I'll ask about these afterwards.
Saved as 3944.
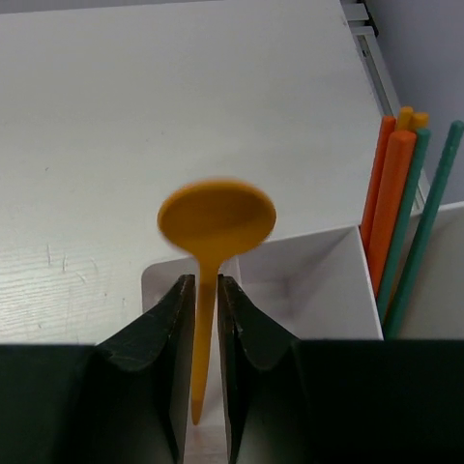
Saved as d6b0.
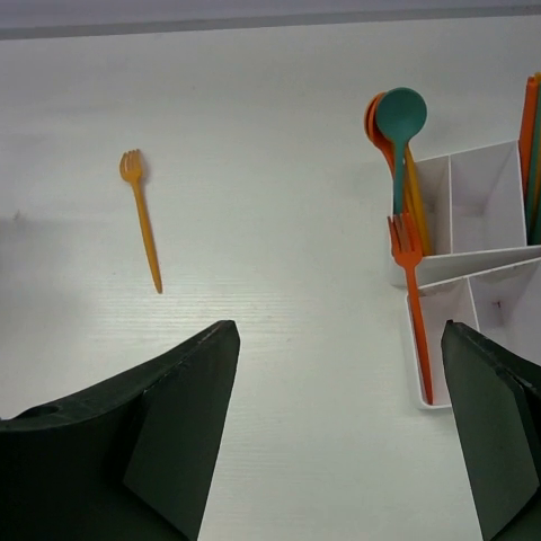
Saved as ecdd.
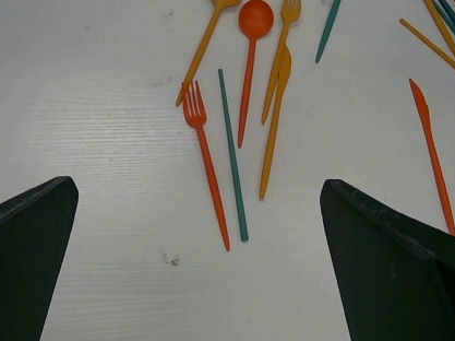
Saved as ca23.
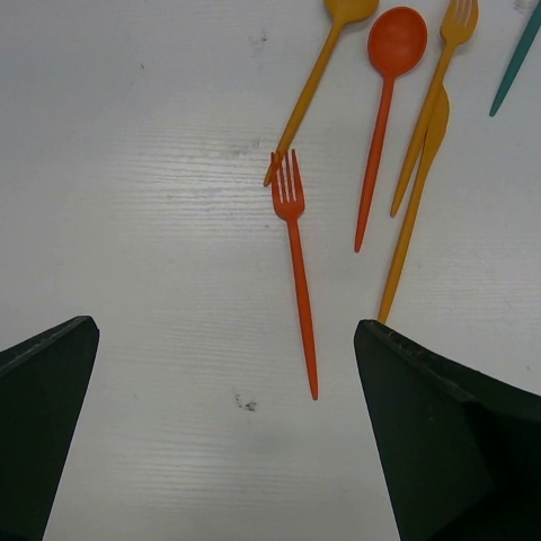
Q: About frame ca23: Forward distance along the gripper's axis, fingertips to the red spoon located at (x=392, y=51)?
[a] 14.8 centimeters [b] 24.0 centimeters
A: [b] 24.0 centimeters
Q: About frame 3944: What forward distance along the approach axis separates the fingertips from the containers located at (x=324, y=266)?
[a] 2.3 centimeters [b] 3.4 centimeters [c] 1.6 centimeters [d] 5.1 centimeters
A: [b] 3.4 centimeters
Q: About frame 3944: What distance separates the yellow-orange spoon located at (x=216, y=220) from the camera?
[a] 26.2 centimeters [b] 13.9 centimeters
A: [b] 13.9 centimeters
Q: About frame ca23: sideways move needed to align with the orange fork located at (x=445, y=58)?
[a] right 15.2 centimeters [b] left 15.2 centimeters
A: [a] right 15.2 centimeters
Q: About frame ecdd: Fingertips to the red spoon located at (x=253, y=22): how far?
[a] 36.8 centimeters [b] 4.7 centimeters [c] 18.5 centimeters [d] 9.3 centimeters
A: [a] 36.8 centimeters
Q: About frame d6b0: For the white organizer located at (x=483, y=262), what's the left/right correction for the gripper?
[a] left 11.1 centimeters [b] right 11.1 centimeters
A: [b] right 11.1 centimeters
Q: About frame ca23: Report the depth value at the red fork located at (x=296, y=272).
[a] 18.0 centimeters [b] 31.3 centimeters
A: [b] 31.3 centimeters
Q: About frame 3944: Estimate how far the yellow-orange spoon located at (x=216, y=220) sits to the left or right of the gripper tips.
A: Right 0.4 centimeters
